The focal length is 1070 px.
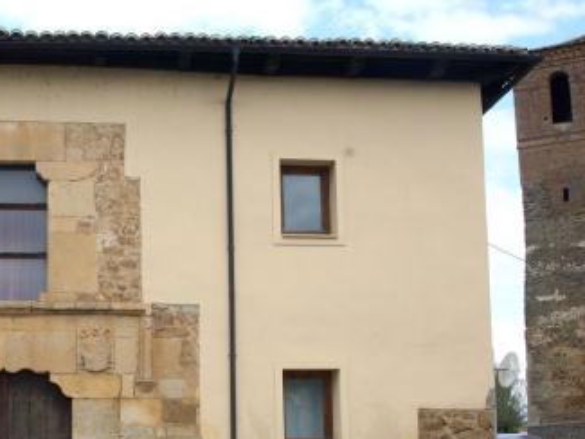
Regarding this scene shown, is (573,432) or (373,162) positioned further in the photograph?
(573,432)

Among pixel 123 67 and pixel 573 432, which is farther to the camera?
pixel 573 432

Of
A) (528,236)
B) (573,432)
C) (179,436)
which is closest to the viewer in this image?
(179,436)

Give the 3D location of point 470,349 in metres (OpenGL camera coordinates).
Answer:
(2.44, -1.82, -15.19)

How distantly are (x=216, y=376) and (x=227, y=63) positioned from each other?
434 cm

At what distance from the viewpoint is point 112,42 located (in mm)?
14197

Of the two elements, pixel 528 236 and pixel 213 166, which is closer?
pixel 213 166

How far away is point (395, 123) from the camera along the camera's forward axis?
15.7 metres

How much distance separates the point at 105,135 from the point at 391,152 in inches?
160

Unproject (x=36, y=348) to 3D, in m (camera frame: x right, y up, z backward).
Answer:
(-3.31, -1.66, -13.58)

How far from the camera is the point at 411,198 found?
611 inches

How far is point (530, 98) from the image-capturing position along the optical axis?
42.9m

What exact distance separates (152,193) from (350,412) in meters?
4.02

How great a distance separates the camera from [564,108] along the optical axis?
4274cm

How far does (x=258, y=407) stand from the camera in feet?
46.8

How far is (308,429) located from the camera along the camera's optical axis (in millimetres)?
14835

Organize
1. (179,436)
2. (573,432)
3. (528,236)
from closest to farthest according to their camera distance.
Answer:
(179,436) < (573,432) < (528,236)

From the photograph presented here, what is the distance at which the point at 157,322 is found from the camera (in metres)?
14.2

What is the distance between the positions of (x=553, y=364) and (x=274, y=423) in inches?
1056

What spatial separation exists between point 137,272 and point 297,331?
7.62 ft

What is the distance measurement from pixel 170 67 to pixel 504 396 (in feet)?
173

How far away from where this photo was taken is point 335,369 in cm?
1471

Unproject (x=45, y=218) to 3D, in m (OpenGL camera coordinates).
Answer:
(-3.35, 0.02, -14.37)
